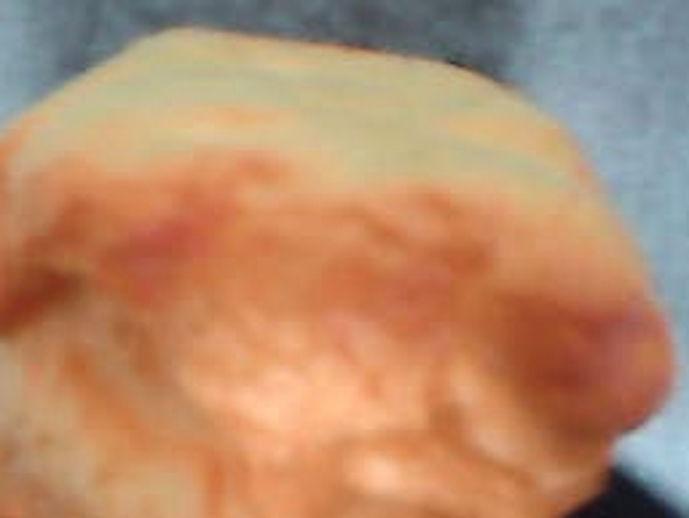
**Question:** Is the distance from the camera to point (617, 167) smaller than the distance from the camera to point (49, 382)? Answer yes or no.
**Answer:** no

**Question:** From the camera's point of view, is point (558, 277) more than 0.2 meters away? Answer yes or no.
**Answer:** no

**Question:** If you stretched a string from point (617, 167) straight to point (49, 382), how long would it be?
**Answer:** Looks like 0.067 meters.

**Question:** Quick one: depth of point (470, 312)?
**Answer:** That's 0.078 meters.

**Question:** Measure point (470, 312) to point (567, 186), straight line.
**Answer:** Roughly 0.015 meters.

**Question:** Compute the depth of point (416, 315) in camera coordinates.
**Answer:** 0.077 meters, roughly.

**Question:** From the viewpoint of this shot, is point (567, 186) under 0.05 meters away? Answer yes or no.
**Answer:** no

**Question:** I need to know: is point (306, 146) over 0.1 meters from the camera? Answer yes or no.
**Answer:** no

